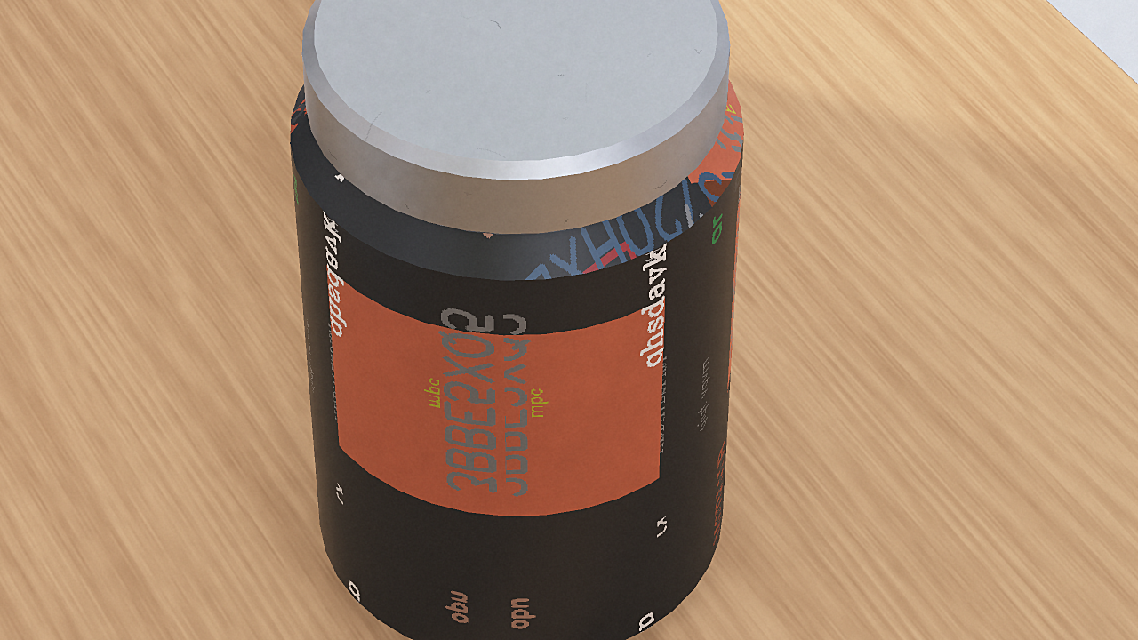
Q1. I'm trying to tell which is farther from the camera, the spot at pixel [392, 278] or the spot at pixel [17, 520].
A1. the spot at pixel [17, 520]

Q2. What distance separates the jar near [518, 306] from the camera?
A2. 0.480 metres

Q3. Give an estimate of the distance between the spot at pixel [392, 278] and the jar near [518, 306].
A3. 0.020 metres

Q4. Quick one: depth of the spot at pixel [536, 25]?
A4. 0.489 metres

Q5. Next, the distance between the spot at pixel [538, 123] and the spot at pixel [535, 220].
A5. 0.015 metres

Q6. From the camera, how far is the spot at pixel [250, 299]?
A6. 0.614 metres

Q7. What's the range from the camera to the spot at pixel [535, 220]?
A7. 0.472 metres

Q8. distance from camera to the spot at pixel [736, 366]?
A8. 0.601 metres

